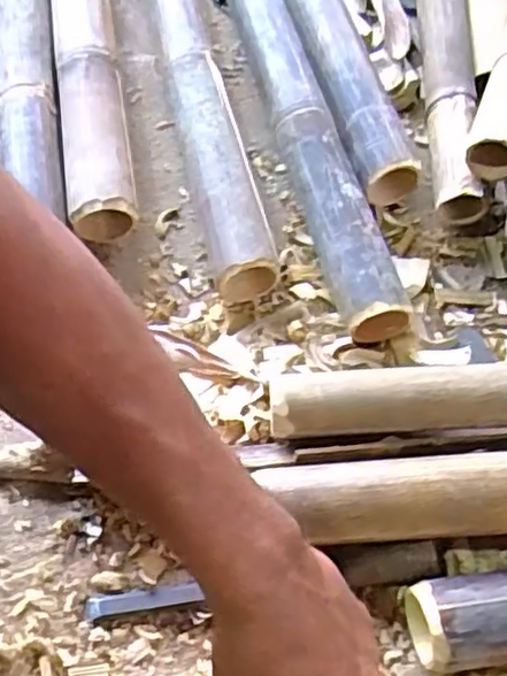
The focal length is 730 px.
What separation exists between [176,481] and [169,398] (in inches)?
1.44

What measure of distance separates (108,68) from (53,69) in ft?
0.18

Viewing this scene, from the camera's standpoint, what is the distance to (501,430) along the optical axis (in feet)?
1.75

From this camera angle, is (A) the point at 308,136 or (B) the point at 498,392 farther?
(A) the point at 308,136

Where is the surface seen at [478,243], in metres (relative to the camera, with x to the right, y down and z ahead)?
(0.199, -0.084, 0.662)

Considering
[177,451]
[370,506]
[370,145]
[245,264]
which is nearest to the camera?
[177,451]

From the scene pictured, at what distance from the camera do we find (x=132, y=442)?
1.002 ft

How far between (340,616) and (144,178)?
45.3 centimetres

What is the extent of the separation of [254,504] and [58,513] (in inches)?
9.35

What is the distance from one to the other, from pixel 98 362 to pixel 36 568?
272 millimetres

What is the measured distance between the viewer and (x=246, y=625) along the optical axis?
0.33 meters

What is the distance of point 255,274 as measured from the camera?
59.2cm

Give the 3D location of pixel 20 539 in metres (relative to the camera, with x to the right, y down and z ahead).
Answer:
(-0.169, 0.146, 0.515)

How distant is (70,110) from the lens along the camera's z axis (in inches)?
25.43

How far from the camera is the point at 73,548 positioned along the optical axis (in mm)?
515

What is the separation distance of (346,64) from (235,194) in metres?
0.17

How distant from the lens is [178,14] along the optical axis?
2.281 ft

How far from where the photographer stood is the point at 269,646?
0.33 m

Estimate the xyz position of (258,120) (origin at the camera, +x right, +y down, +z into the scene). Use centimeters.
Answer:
(0.3, -21.2, 71.3)

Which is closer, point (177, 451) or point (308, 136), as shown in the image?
point (177, 451)

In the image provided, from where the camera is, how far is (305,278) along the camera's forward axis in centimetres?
64.2

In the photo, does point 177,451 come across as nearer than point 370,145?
Yes

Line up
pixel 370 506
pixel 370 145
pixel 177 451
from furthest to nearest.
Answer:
pixel 370 145
pixel 370 506
pixel 177 451
